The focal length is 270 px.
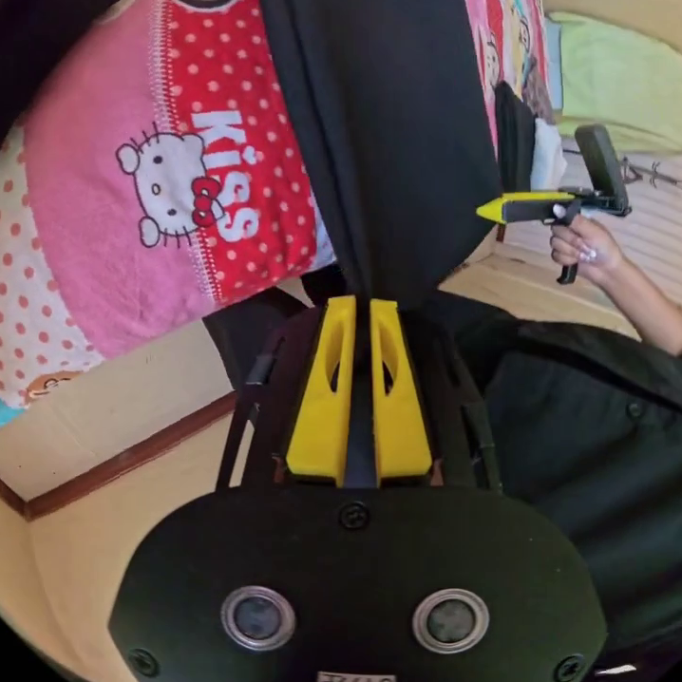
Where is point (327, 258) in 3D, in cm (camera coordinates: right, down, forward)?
(-1.7, -9.3, 29.5)

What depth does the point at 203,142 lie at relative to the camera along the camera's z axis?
0.159m

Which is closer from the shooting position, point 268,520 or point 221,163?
point 268,520

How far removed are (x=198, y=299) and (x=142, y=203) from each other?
0.099 meters

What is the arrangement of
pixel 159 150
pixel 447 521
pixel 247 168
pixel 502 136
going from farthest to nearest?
1. pixel 502 136
2. pixel 247 168
3. pixel 159 150
4. pixel 447 521

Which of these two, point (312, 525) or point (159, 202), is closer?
point (312, 525)

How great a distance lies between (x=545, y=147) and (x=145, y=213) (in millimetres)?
1080

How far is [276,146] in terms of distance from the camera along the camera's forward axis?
195 mm

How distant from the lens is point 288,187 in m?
0.221

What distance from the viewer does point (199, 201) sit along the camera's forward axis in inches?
7.07

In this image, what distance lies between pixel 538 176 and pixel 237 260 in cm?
99.9

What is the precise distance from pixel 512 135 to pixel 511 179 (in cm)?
12.3

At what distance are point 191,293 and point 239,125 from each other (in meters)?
0.153

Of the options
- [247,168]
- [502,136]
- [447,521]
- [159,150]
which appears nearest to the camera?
[447,521]

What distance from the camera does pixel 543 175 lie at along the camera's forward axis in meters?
0.626

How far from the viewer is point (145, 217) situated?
6.17 inches

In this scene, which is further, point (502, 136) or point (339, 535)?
point (502, 136)

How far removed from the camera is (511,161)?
510 millimetres

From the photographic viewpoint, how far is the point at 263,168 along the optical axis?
0.198 meters

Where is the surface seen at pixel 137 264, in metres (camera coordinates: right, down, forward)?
(-0.162, -0.054, 0.170)

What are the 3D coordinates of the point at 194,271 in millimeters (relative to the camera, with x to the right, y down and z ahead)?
(-128, -57, 207)

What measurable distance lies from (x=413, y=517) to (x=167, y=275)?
23.3cm

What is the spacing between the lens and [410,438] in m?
0.070
